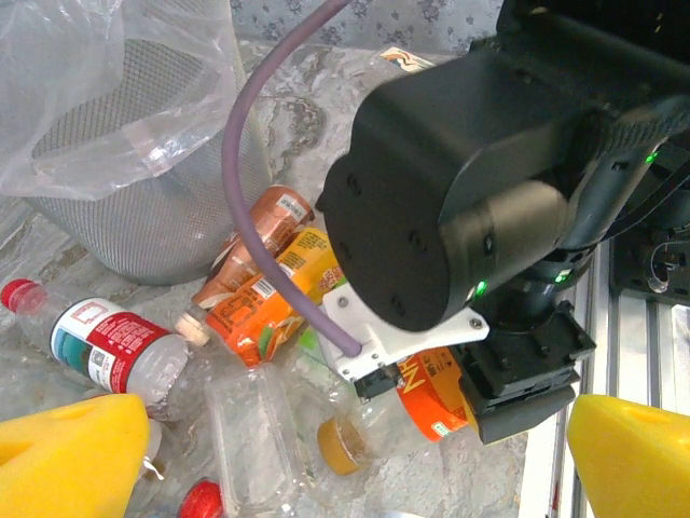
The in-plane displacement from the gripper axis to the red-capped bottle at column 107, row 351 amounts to 19.3 cm left and 13.4 cm down.
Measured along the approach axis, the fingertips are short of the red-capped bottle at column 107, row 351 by 19.4 cm.
